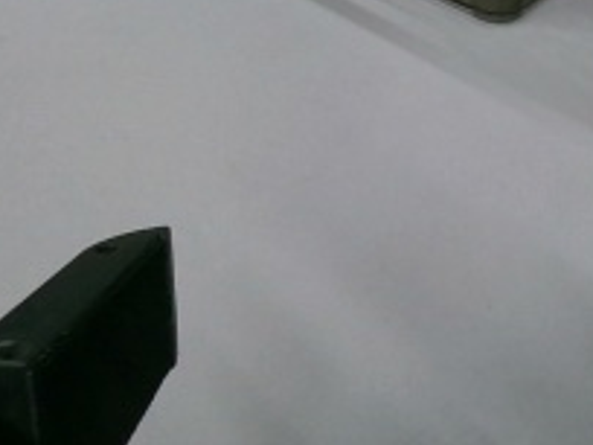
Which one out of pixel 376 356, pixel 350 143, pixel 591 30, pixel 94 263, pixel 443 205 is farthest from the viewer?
pixel 591 30

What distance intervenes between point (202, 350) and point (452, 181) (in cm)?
8.0

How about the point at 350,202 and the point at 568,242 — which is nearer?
the point at 568,242

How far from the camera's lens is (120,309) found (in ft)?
0.259

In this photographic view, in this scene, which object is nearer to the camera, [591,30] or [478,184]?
[478,184]

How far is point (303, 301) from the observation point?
0.508ft

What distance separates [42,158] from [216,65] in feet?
0.212

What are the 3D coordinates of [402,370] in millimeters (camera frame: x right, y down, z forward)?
(24, 33, 139)

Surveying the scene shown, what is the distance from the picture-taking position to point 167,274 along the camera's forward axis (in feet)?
0.305

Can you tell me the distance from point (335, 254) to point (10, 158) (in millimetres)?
112

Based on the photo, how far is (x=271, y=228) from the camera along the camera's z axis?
17.2 centimetres

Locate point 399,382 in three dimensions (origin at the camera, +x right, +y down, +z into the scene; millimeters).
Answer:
(23, 35, 137)

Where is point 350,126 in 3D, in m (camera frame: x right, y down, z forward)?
(0.017, -0.030, 0.194)

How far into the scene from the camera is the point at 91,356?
72 millimetres

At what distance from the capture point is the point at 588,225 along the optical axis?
15.5cm

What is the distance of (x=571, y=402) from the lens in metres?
0.127

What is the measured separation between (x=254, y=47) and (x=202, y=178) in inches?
2.55

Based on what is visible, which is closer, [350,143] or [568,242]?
[568,242]

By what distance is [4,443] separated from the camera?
0.064 metres

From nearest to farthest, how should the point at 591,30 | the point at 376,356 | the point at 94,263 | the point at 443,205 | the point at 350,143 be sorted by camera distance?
the point at 94,263
the point at 376,356
the point at 443,205
the point at 350,143
the point at 591,30

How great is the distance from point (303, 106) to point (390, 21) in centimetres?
5.4

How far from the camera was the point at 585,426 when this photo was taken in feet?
0.404

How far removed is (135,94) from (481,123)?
116mm
